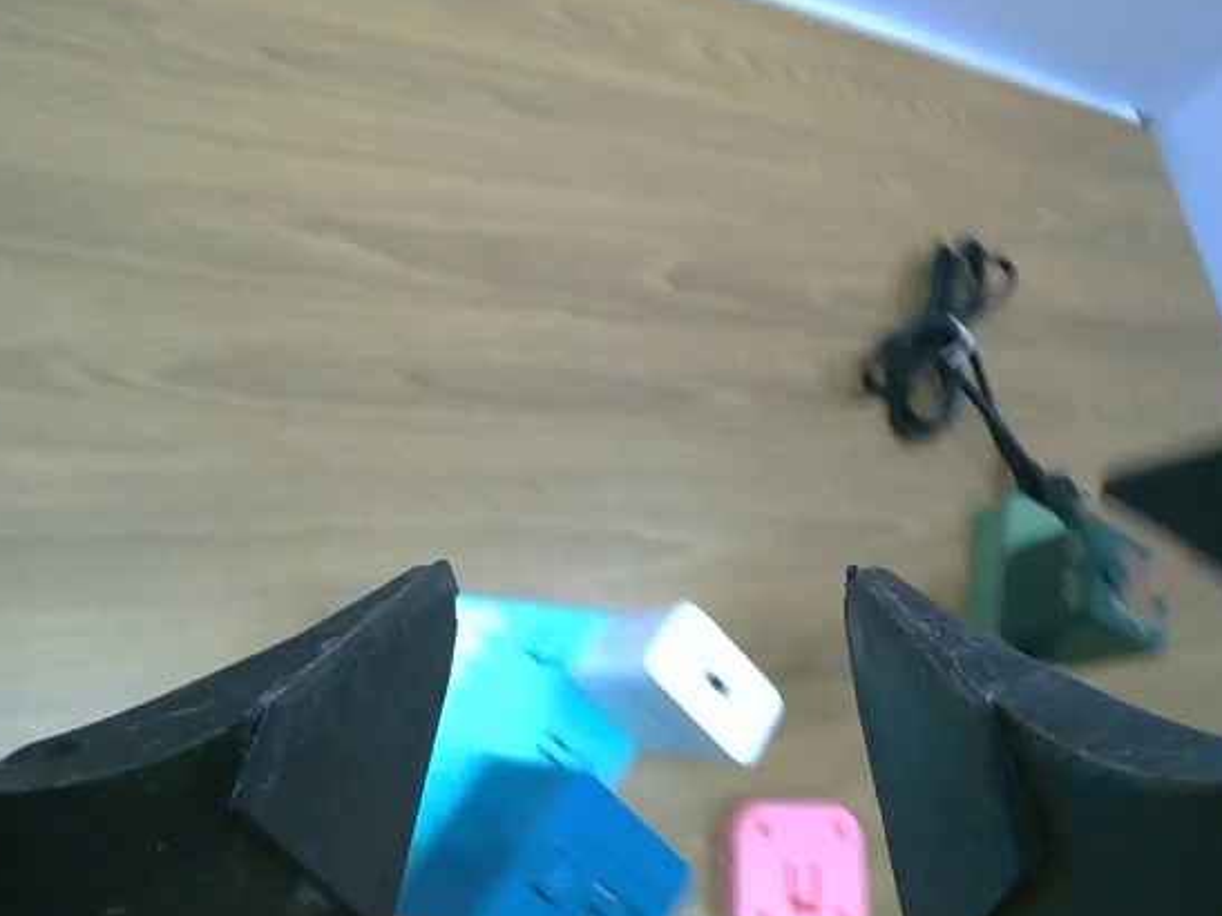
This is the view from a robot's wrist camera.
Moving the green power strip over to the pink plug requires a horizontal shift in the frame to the left.
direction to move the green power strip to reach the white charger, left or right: left
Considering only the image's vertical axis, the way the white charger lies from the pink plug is up.
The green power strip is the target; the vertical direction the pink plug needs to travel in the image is up.
